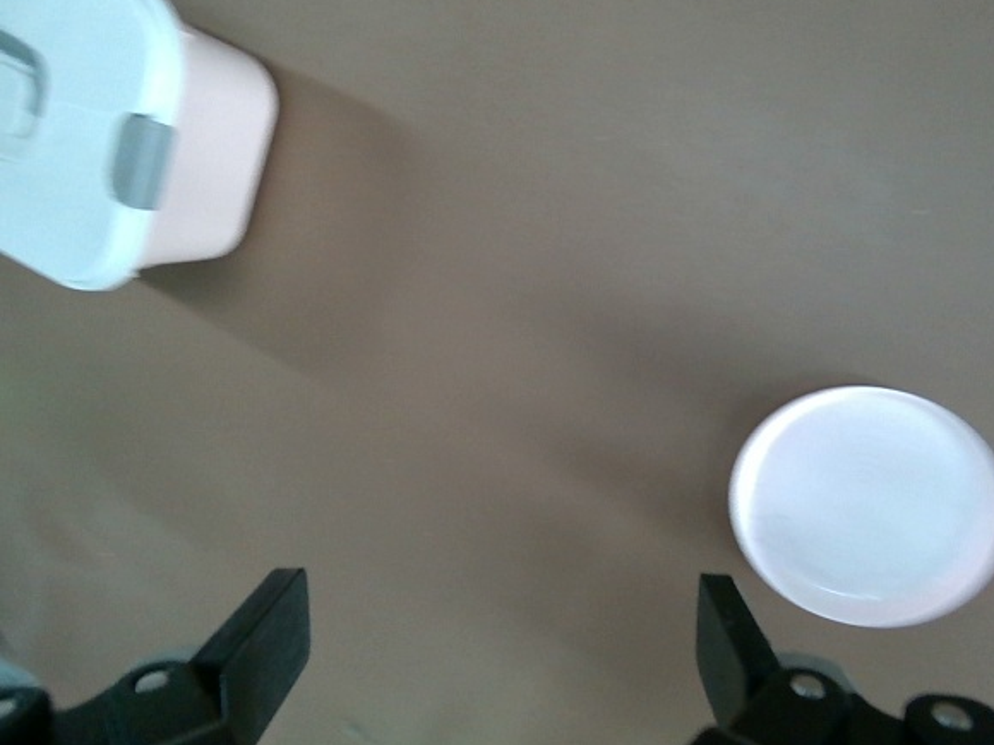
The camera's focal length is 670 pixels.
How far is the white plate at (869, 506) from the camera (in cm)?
52.1
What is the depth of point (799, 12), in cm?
47.6
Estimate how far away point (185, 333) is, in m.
0.685
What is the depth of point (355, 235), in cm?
61.0
